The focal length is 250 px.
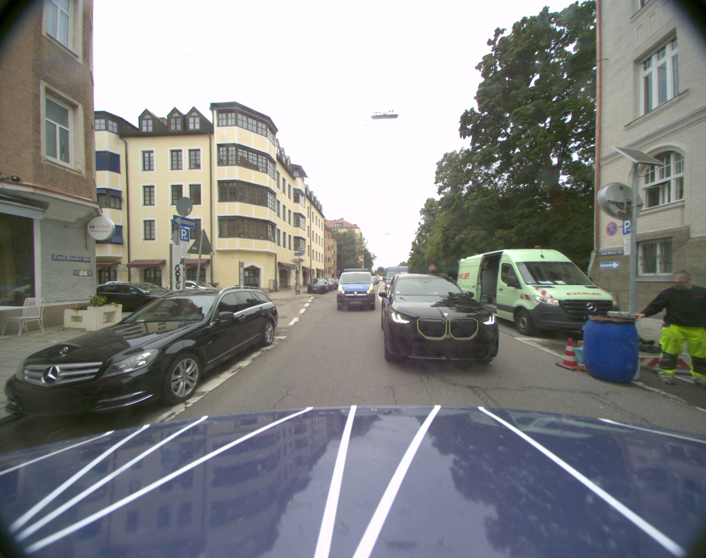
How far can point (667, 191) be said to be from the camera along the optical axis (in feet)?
29.2

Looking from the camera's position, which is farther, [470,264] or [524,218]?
[524,218]

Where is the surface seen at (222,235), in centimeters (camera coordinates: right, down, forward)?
(-1311, -462, 2474)

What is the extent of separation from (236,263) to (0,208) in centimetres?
1648

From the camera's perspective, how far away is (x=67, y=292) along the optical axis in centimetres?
762

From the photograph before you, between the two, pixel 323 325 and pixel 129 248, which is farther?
pixel 129 248

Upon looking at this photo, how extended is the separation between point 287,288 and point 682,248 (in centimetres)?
2978

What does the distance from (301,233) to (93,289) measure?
84.6 ft

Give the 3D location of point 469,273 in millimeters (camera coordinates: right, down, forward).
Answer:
(4876, -348, 10542)

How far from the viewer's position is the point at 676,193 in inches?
335

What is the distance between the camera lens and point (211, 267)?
22.4 m

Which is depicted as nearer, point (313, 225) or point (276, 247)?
point (276, 247)

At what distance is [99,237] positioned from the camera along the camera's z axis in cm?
804

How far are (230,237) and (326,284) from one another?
10594 millimetres

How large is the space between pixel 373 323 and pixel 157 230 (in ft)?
78.7

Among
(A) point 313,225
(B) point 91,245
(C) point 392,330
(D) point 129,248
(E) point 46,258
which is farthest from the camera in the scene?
(A) point 313,225

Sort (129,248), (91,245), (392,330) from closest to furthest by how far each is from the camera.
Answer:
(392,330), (91,245), (129,248)

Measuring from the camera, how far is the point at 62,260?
24.7 ft

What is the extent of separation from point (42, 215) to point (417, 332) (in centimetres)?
1037

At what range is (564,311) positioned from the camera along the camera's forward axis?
19.4ft

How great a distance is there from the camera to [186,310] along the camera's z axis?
4.36m

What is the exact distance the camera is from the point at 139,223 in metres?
22.9

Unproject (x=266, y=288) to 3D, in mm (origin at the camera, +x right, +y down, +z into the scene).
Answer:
(-8483, 614, 24001)
